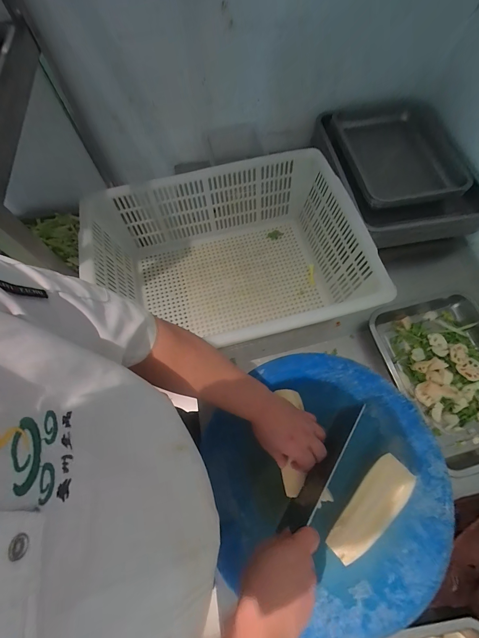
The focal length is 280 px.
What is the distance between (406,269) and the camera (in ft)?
2.56

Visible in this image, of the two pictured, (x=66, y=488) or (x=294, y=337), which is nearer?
(x=66, y=488)

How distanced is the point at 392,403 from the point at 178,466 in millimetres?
422

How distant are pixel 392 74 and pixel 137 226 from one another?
79.7 cm

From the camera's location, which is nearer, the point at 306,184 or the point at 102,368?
the point at 102,368

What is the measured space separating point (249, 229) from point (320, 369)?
1.418ft

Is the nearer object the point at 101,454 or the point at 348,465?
the point at 101,454

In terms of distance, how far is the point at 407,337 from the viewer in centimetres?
63.6

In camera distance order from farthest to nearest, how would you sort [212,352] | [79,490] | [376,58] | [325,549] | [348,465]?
[376,58] > [348,465] > [325,549] > [212,352] > [79,490]

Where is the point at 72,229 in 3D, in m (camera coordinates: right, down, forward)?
(-0.538, -0.287, 0.886)

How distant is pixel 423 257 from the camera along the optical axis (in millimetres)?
773

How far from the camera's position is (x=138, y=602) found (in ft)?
0.63

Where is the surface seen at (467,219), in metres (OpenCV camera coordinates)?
(0.531, -0.231, 0.643)

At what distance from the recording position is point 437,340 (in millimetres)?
612

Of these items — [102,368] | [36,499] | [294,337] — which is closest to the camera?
[36,499]

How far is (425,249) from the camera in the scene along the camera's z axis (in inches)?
30.16

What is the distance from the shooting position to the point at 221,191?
66.4 centimetres

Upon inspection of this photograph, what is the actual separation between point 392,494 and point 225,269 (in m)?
0.58

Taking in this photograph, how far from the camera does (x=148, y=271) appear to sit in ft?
2.40

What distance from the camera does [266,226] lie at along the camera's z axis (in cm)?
75.9

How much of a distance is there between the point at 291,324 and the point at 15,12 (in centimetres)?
78.2

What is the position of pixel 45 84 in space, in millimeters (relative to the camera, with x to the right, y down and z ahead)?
(-455, -551, 646)

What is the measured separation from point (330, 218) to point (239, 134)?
1.600 ft
